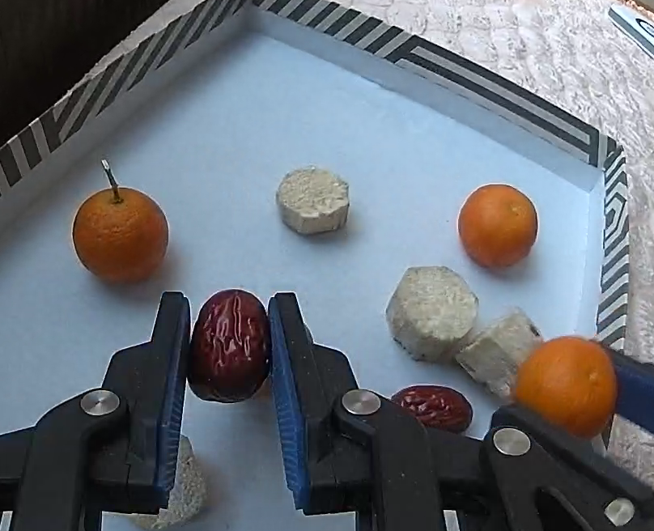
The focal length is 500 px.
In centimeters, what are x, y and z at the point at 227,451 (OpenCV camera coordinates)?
(-2.8, 5.8, 14.5)

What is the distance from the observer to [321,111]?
23.5cm

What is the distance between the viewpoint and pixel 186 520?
0.12 m

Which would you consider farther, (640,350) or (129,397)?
(640,350)

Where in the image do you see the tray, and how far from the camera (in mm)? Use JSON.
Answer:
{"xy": [426, 68], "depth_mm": 239}

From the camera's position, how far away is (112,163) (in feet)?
0.62

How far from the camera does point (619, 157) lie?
0.22 metres

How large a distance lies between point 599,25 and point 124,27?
489 millimetres

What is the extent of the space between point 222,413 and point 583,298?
0.521ft

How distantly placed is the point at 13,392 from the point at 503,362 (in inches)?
6.27

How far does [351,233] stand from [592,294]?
0.363 feet

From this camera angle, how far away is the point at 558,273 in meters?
0.21

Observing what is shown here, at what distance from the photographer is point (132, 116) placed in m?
0.20

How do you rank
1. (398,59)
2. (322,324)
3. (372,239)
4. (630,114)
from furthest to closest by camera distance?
(630,114) > (398,59) > (372,239) > (322,324)

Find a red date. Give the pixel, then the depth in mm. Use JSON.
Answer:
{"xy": [230, 345], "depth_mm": 109}

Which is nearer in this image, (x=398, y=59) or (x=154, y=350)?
(x=154, y=350)

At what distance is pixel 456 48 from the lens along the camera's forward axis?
1.004 feet

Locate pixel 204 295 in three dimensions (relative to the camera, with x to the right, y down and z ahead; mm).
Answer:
(-42, 11, 171)

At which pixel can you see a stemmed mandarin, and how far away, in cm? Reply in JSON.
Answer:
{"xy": [121, 234], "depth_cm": 14.4}

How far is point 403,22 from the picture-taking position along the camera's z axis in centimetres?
31.1
